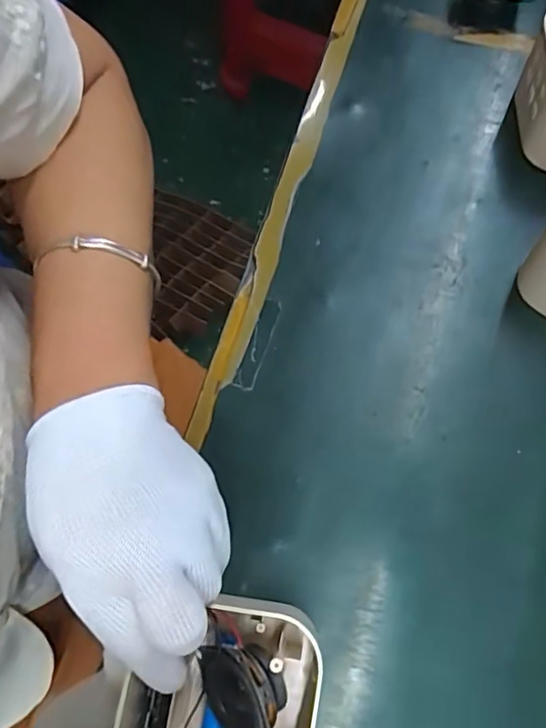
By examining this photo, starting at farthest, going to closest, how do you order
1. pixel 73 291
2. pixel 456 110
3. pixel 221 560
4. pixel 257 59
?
pixel 257 59, pixel 456 110, pixel 73 291, pixel 221 560

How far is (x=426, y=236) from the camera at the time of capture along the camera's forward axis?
0.373 m

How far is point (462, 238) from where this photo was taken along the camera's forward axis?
14.57 inches

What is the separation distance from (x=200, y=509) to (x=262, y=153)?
42.62 inches

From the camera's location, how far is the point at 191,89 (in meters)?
1.270

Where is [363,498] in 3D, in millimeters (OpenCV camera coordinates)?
(56, 81, 324)

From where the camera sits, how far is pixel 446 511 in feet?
1.057

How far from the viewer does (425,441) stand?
1.089 feet

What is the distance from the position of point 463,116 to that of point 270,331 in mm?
208

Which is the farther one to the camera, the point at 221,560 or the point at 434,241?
the point at 434,241

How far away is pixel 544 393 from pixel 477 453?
0.191 feet

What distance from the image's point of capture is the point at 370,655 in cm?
29.5

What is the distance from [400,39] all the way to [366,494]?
1.095 feet

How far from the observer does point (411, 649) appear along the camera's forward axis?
0.296 metres

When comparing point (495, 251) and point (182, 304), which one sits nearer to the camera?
point (495, 251)

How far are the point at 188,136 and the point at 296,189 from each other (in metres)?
0.989

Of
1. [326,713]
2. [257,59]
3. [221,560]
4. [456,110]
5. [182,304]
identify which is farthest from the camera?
[257,59]

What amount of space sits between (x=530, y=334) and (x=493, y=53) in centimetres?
21.7

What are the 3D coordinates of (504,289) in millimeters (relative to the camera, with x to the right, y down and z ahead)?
(156, -48, 362)

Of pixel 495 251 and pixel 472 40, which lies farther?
pixel 472 40

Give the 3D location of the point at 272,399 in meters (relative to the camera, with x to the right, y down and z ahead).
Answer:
(0.002, 0.023, 0.341)

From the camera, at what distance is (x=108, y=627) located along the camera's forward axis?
23.5 cm

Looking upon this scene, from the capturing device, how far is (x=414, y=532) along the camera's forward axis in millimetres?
318
